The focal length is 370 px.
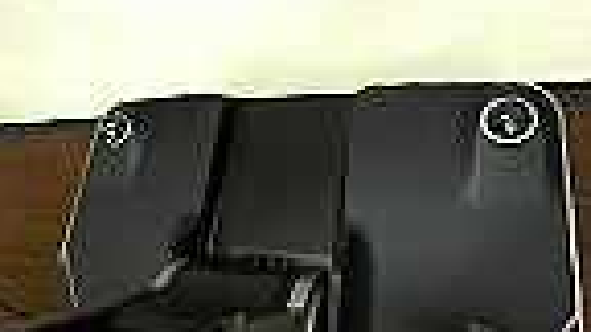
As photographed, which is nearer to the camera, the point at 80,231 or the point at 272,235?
the point at 272,235

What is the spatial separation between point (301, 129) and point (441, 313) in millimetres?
291

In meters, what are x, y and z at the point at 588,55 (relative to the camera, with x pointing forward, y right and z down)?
(0.615, 0.493, -0.187)

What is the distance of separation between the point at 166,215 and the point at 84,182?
0.17 m

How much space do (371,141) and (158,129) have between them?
31.8 cm

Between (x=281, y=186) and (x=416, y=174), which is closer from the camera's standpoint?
(x=416, y=174)

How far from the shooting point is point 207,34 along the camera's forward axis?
921mm

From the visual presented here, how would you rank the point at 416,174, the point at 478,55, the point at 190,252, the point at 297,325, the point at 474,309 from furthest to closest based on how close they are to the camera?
the point at 478,55
the point at 190,252
the point at 416,174
the point at 474,309
the point at 297,325

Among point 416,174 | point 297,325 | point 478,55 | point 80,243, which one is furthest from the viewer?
point 478,55

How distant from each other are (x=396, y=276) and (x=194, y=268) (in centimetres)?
21.2

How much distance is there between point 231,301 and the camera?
34.5 cm

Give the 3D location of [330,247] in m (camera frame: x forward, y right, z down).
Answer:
(0.448, 0.042, 0.100)

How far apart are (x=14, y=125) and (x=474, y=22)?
128.3 centimetres

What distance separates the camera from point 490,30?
2.226 feet

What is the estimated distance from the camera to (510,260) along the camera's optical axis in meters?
0.37

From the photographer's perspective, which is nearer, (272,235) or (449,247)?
(449,247)

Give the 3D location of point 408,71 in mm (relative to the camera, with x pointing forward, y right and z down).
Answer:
(725, 221, -185)

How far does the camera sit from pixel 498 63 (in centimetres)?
66.5

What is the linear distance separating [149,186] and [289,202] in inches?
8.07

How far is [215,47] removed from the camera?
90.8 centimetres

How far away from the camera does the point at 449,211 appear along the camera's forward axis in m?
0.40

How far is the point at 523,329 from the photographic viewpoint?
352 mm

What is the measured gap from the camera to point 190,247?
0.48 meters
